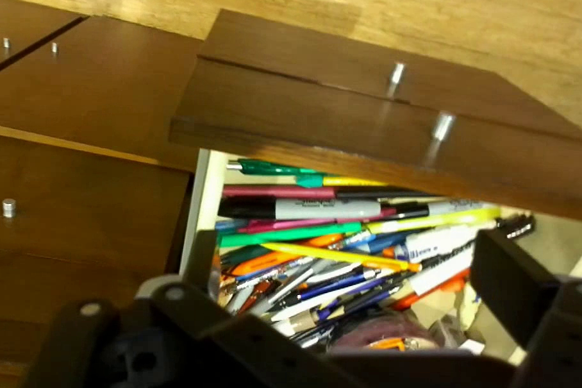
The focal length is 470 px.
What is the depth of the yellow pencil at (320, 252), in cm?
41.9
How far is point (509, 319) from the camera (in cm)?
13.7
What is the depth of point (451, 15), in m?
1.325
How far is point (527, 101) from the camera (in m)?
0.471
